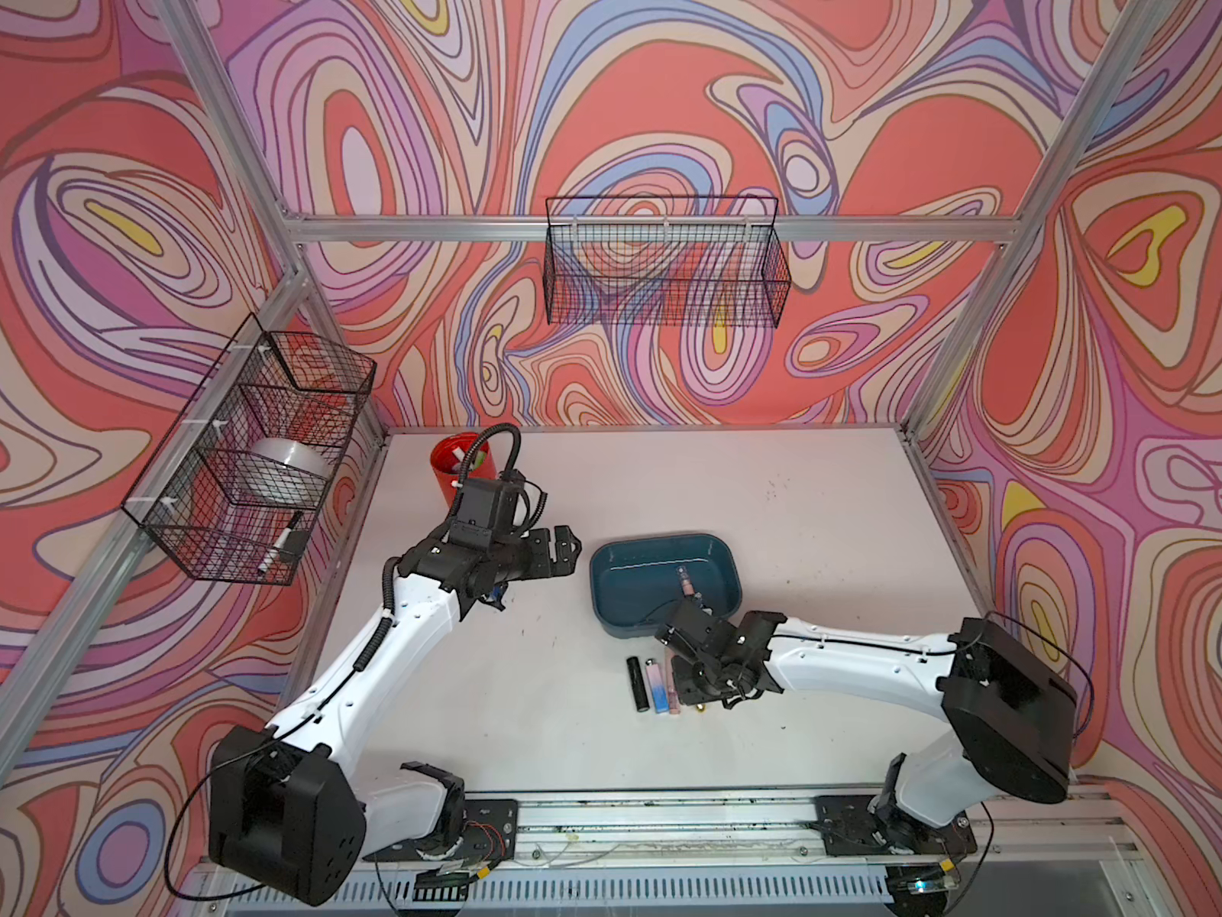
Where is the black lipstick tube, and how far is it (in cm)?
(639, 690), 85.8 cm
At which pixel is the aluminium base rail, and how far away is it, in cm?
(837, 839), 71.8 cm
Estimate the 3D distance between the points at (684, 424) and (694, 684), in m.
0.645
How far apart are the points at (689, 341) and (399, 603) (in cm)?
78.6
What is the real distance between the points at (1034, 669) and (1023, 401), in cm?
61.0
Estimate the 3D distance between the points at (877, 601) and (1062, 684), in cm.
50.7
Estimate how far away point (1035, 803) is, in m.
0.455
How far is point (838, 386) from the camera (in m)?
1.193
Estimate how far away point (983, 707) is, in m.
0.433
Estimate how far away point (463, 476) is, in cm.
62.9
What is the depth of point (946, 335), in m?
1.090
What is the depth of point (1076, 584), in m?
0.821
